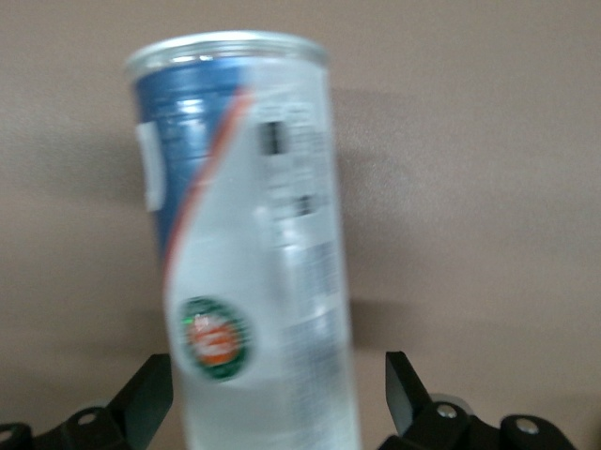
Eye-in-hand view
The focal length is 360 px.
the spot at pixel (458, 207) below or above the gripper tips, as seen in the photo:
above
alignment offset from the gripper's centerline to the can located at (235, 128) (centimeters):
0.9 left, then 9.4 up
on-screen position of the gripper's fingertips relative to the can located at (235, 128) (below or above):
below
